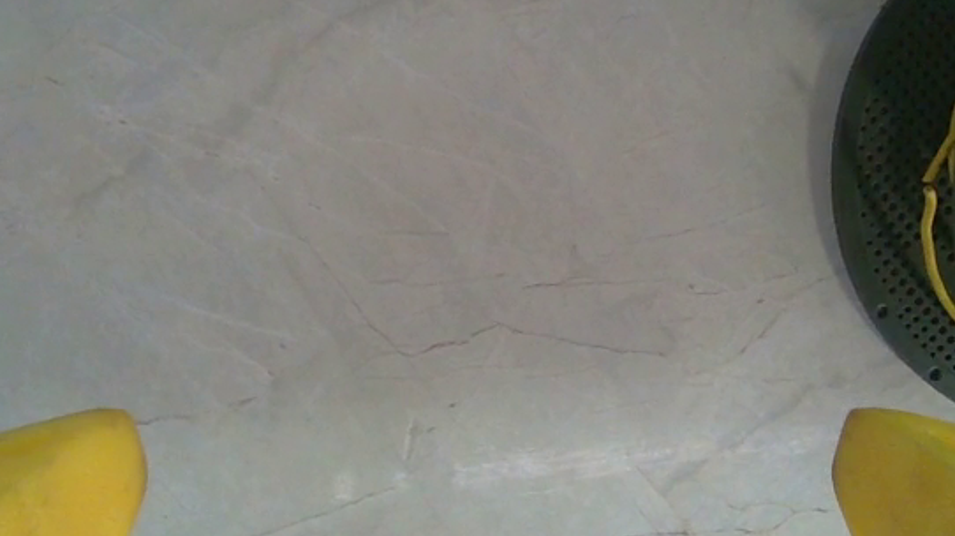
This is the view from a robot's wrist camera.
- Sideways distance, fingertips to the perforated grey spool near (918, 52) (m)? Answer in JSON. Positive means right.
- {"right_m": 0.146}
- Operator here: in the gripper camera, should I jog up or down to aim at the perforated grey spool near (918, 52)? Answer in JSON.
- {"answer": "up"}
